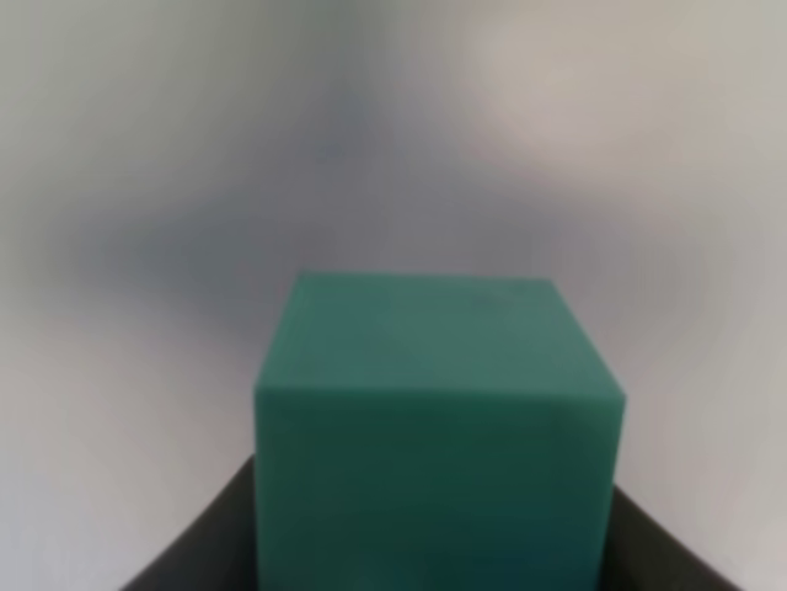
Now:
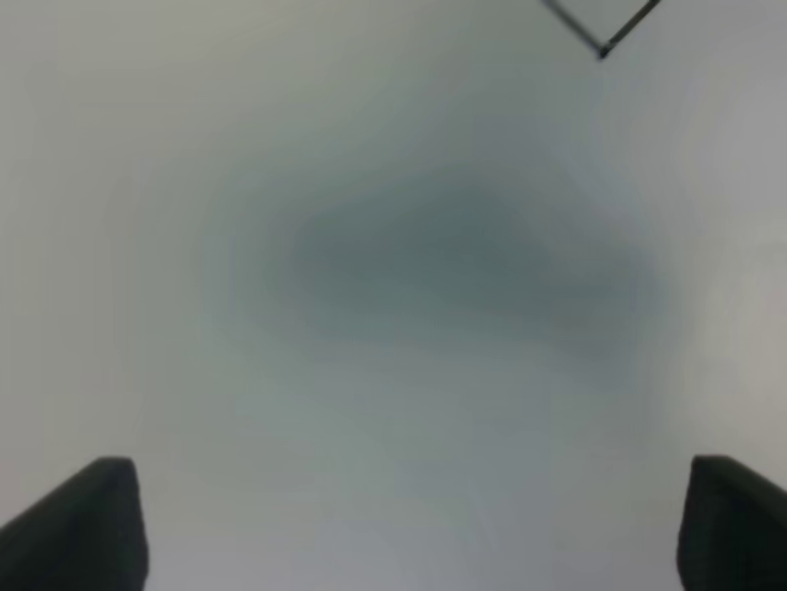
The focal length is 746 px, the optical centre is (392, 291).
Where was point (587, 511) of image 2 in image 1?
[487, 33]
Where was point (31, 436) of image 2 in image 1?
out of view
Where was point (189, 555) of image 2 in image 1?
out of view
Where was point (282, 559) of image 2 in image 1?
out of view
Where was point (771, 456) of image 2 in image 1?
out of view
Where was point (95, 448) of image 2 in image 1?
out of view
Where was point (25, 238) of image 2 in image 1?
out of view
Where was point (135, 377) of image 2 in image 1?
out of view
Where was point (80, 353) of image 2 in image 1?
out of view
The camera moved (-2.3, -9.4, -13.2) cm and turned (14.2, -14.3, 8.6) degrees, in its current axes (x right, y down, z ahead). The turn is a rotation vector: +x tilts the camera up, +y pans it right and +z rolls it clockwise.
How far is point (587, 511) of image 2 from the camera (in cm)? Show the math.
In image 1: (487, 33)
Lens distortion: small
With the camera's turn undone = (487, 33) rotated by (-14.2, 14.3, -8.6) degrees = (648, 194)
Shift in y = 194 - 511 = -317 px
Pixels from centre = 194 - 291 = -97 px
Depth = (focal length * move down - pixels from centre * move ahead) / shift = (746 * (-9.4) - (-97) * (-13.2)) / (-317) = (-7012.4 - 1280.4) / (-317) = -8292.8 / (-317) = 26.2 cm
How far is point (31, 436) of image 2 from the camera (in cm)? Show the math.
In image 1: out of view, so can't triangulate
Depth ~ 32.7 cm
